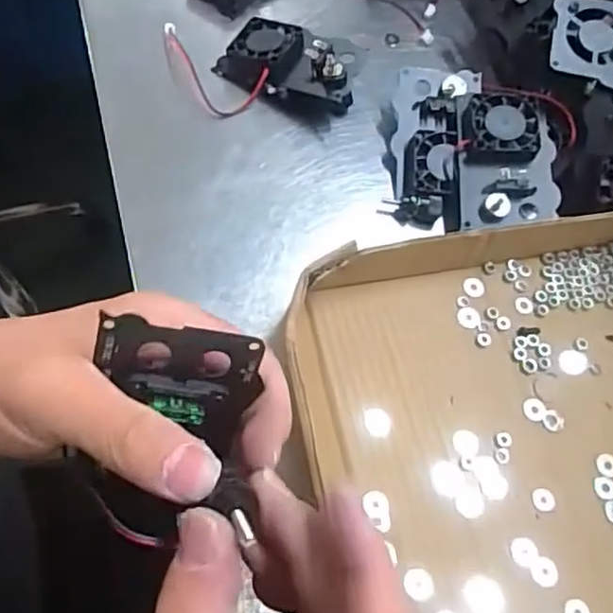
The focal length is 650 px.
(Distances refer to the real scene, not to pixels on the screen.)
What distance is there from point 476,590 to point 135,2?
0.425 meters

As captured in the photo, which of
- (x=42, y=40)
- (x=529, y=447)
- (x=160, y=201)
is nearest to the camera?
(x=529, y=447)

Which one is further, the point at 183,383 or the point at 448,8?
the point at 448,8

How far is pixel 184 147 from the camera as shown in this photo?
403mm

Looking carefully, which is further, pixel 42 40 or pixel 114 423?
pixel 42 40

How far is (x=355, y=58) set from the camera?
0.421 meters

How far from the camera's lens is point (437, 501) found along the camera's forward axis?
321mm

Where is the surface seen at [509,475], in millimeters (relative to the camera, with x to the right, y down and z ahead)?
(101, 85, 335)

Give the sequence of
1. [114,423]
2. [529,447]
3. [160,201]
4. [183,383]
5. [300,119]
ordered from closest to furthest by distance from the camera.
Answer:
[114,423]
[183,383]
[529,447]
[160,201]
[300,119]

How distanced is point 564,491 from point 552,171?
186mm

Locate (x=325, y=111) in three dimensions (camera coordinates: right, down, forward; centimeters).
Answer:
(1.2, -12.7, 42.0)

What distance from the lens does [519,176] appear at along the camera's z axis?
0.379 meters

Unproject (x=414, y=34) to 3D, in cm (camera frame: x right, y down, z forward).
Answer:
(7.6, -19.3, 46.0)

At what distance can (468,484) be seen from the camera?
329 millimetres

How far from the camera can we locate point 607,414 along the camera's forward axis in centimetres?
35.8

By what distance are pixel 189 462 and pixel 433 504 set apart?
16.4 centimetres

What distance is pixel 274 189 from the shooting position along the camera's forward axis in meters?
0.394

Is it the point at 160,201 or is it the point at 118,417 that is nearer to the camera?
the point at 118,417

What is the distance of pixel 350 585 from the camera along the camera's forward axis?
0.568 feet

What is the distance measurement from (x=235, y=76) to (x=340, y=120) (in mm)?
75

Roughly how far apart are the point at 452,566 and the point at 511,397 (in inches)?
3.70

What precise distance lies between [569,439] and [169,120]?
0.299m

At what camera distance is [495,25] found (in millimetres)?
433
